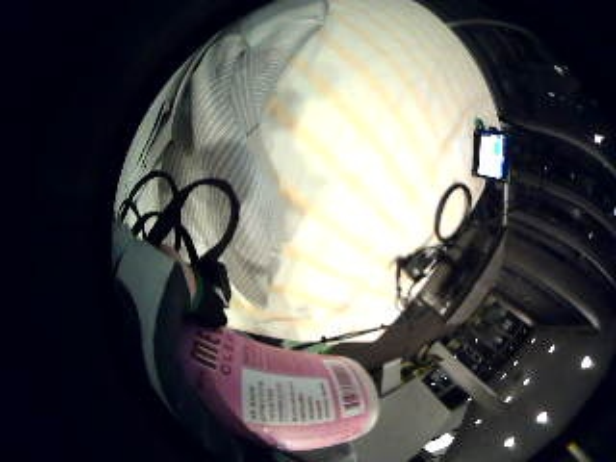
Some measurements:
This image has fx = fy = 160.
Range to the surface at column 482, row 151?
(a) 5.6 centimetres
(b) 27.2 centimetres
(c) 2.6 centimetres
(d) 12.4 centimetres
b

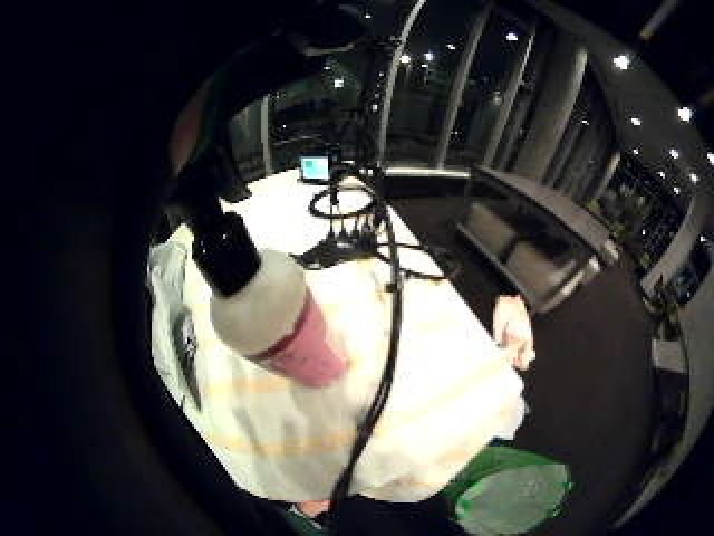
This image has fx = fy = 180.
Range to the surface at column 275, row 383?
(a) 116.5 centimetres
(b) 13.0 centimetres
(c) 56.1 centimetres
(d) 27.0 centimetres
b

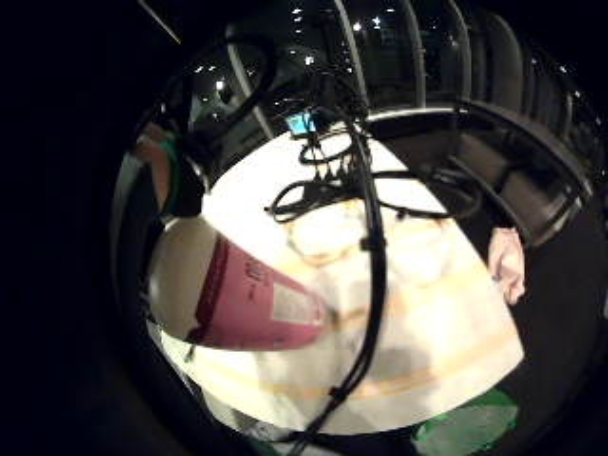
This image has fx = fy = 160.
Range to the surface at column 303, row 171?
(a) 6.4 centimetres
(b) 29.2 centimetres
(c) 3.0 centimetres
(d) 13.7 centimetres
b

